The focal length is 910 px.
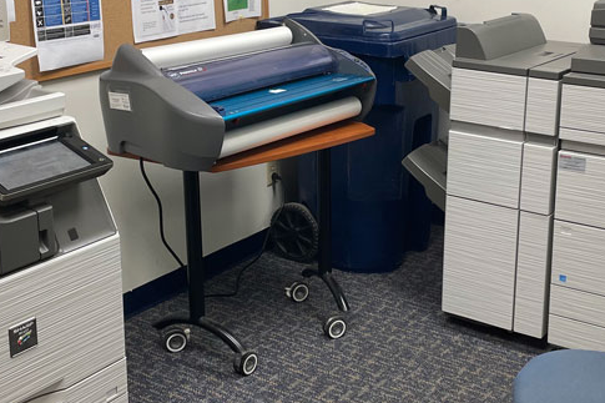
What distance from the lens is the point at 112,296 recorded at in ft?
6.96

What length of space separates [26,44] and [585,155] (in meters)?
1.71

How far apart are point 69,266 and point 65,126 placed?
31 centimetres

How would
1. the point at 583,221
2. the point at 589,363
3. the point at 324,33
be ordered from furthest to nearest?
the point at 324,33 → the point at 583,221 → the point at 589,363

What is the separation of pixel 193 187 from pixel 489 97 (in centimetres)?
97

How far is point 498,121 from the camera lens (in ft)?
9.44

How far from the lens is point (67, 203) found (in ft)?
6.67

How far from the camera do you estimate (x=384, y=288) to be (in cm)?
350

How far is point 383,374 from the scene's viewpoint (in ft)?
9.48

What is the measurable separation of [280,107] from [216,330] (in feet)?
2.45

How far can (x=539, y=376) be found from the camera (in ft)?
6.66

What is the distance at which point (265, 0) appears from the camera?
359cm

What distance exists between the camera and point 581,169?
2760 mm

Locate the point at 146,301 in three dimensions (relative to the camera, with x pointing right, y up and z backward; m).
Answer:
(-0.57, -0.37, -3.34)

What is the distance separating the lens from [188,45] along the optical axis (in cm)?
276

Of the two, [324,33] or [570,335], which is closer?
[570,335]

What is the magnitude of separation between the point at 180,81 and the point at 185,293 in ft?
3.69

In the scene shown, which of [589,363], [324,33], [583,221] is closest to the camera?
[589,363]

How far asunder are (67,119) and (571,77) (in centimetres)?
149

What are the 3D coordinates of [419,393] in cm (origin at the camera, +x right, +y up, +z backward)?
(36, -58, -279)

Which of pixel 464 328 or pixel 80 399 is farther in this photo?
pixel 464 328

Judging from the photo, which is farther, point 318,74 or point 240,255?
point 240,255

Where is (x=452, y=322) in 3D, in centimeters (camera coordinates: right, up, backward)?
(53, -43, -324)
